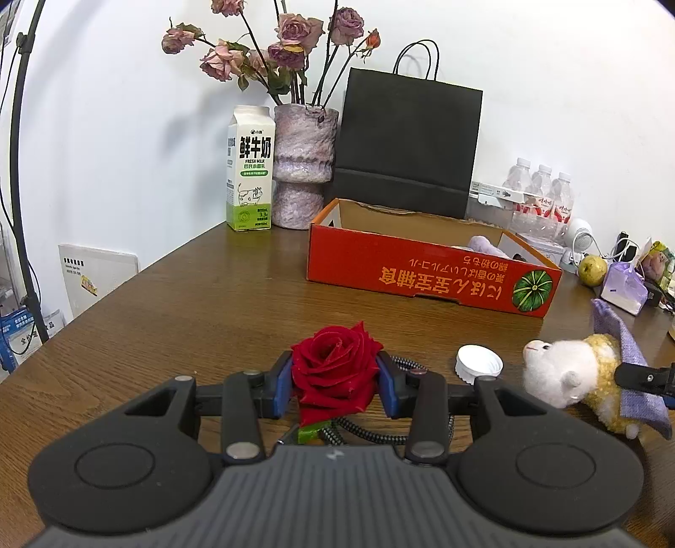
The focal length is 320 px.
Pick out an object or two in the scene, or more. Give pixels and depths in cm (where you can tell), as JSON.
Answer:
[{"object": "red cardboard box", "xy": [422, 274], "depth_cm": 35.2}, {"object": "white cap", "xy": [479, 363], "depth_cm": 22.9}, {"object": "braided cable", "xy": [359, 430]}, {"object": "milk carton", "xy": [250, 169], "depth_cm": 51.2}, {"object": "wooden table", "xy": [203, 304], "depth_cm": 30.0}]

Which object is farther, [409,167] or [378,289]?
[409,167]

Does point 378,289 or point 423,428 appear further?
point 378,289

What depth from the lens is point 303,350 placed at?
140mm

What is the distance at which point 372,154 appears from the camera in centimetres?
52.8

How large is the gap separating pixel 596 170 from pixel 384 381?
2.776 feet

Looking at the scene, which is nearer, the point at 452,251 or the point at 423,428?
the point at 423,428

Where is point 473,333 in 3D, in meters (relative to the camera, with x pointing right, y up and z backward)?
(0.145, -0.055, -0.307)

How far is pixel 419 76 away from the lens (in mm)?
554

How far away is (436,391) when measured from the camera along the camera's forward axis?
0.09 meters

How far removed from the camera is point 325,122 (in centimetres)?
51.5

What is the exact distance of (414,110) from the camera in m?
0.49

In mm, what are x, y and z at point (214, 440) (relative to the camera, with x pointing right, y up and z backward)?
(-70, -92, -155)

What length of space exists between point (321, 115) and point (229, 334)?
417 mm

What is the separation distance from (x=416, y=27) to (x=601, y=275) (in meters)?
0.66

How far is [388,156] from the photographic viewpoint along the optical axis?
20.74 inches

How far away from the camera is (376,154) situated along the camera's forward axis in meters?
0.53

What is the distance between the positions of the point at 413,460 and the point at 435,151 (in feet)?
1.81
